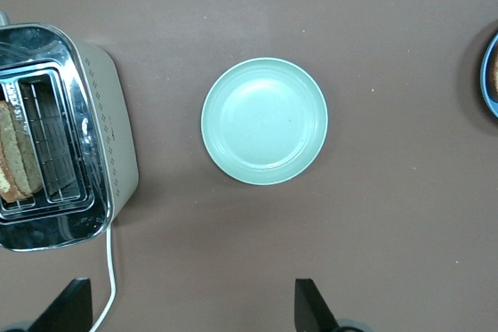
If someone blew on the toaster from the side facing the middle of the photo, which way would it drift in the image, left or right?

left

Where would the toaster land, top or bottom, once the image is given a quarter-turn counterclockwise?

bottom

